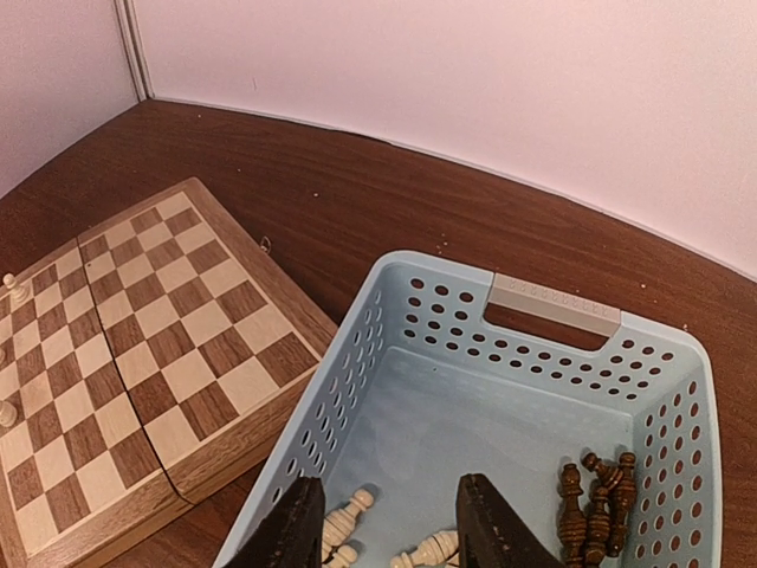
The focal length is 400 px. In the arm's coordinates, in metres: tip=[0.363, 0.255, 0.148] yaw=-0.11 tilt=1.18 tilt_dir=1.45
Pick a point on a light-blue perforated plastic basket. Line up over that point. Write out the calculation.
Light-blue perforated plastic basket: pixel (556, 310)
Spot straight below the gripper: (386, 547)
Gap right in the picture ≈ 0.096 m
Gap up in the picture ≈ 0.108 m
Picture right, in the arm's axes = (cos(yaw), sin(yaw)) = (cos(-0.11), sin(-0.11)) = (0.994, -0.110)
Picture up, in the arm's axes = (-sin(yaw), cos(yaw)) = (0.110, 0.994)
Move = gap right × picture right + gap up × picture up = 0.096 × (0.994, -0.110) + 0.108 × (0.110, 0.994) = (0.107, 0.097) m
Target = tip + move = (0.363, 0.255) + (0.107, 0.097) = (0.470, 0.352) m
Distance to move = √(0.107² + 0.097²) = 0.144 m
Lined up before moving (within 0.02 m)? 0.144 ≥ 0.02, so no
